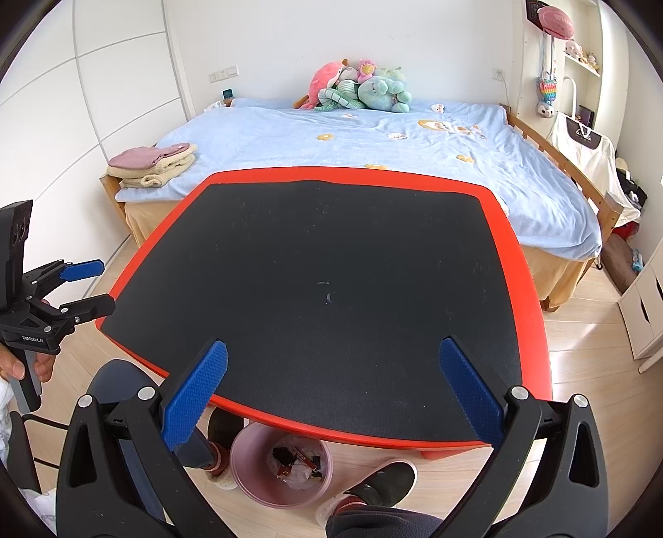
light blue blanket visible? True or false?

True

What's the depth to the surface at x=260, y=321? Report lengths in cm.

30.7 centimetres

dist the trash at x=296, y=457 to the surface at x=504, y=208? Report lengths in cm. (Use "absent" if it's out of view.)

82.3 centimetres

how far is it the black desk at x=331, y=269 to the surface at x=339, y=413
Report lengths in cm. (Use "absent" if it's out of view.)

19.4 centimetres

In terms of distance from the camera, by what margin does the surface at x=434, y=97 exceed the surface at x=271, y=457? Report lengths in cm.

68.4 centimetres

